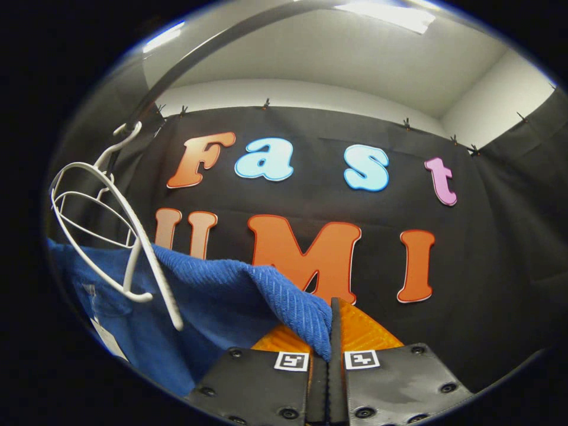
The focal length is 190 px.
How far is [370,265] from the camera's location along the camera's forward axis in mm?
523

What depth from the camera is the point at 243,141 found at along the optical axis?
797mm

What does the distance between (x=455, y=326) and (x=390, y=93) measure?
8.159ft

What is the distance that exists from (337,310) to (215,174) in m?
0.747

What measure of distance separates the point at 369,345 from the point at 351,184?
643 millimetres

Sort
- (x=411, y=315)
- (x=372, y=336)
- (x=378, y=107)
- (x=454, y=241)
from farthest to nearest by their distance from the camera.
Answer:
(x=378, y=107)
(x=454, y=241)
(x=411, y=315)
(x=372, y=336)

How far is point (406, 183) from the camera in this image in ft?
2.072

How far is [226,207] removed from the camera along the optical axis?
0.662 m

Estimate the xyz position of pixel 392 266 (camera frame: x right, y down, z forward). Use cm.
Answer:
(34.3, 19.9, 51.4)

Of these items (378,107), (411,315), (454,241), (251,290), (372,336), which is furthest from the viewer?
(378,107)

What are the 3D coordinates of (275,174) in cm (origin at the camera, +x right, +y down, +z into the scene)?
(-3.6, -16.2, 70.0)

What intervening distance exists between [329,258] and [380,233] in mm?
199

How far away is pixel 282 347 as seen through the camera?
7.6cm

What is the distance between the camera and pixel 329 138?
0.757 m

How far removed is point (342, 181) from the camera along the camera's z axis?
659 mm

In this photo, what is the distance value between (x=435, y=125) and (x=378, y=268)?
87.39 inches

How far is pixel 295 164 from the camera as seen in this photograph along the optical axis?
0.714 metres

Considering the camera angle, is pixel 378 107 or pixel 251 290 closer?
pixel 251 290

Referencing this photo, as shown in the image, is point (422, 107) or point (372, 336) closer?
point (372, 336)

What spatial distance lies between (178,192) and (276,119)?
60.3 centimetres

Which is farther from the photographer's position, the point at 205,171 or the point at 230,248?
the point at 205,171

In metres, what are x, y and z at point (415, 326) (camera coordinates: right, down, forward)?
(0.417, 0.446, 0.416)

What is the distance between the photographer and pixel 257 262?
1.847 feet
